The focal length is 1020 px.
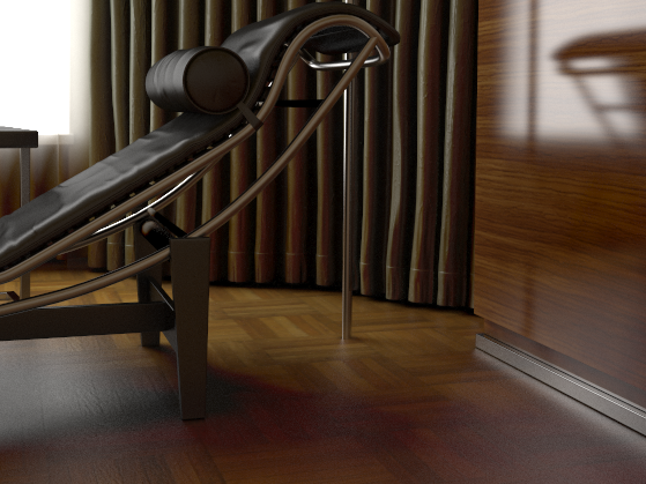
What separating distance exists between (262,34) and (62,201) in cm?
52

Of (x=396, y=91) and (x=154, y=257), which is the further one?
(x=396, y=91)

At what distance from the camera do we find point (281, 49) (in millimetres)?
1983

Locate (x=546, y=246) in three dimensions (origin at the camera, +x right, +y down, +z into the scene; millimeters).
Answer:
(471, 9, 2148)

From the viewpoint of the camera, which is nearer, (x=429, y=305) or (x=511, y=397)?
(x=511, y=397)

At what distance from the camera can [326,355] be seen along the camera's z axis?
2453 millimetres

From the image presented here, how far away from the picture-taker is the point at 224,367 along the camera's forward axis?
234cm

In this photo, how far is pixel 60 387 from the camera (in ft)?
7.15

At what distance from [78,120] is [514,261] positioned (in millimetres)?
1920

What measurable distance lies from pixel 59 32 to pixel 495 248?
1908 mm

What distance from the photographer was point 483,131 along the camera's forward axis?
2.41 meters

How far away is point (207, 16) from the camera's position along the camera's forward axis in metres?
3.25

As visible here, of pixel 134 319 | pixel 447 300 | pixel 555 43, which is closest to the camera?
pixel 555 43

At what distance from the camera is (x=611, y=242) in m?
1.91

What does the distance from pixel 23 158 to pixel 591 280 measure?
5.34 feet

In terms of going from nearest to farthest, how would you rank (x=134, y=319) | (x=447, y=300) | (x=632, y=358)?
1. (x=632, y=358)
2. (x=134, y=319)
3. (x=447, y=300)

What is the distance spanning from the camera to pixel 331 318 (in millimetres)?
2871

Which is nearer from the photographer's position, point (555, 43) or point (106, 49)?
point (555, 43)

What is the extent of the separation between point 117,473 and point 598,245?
966 mm

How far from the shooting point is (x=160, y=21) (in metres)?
3.31

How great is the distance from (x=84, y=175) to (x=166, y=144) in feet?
1.20

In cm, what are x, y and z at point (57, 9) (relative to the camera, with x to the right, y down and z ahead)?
(-93, -82, 357)

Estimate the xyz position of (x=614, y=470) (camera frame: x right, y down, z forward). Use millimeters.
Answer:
(476, 371, 1687)
